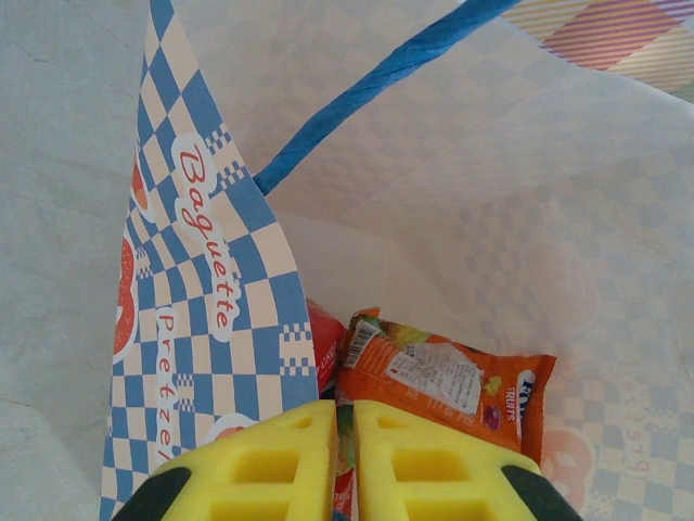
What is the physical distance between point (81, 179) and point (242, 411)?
10.68 inches

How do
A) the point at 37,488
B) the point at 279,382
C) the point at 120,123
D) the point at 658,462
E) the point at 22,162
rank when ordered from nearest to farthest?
the point at 279,382 < the point at 658,462 < the point at 37,488 < the point at 22,162 < the point at 120,123

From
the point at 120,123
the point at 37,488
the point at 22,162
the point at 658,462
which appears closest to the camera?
the point at 658,462

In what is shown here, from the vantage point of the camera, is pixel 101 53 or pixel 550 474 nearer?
pixel 550 474

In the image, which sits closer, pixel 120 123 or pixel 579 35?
pixel 120 123

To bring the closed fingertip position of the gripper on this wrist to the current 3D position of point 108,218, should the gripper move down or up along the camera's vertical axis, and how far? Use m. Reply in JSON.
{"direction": "up", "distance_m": 0.067}

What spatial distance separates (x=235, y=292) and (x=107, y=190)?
0.829 ft

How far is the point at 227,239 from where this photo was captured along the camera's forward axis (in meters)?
0.119

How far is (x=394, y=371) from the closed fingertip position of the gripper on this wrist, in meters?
0.192

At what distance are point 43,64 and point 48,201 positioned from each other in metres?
0.107

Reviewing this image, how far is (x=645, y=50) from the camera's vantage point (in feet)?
1.470

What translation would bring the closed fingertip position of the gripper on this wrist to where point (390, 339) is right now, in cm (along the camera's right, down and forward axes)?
(3.5, 1.9, 20.8)

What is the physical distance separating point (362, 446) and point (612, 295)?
240 mm

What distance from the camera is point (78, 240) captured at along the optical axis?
11.97 inches

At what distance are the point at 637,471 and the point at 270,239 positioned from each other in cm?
26.7

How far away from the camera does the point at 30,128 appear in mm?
304

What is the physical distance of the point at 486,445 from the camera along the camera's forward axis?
0.070 m

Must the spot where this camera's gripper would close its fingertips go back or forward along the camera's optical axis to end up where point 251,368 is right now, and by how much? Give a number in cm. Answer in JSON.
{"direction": "forward", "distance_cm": 2.6}

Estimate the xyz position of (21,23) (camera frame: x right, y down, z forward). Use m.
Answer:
(-0.238, -0.178, 0.315)

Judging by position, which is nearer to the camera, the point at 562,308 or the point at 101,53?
the point at 562,308

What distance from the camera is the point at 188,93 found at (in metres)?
0.110

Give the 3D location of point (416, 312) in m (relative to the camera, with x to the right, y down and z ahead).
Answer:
(0.073, 0.048, 0.409)

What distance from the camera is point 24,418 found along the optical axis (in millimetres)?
271

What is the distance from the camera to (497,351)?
1.097ft

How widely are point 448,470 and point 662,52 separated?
561 mm

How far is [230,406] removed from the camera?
126 millimetres

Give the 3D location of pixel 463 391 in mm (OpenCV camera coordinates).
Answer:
(84, 88, 290)
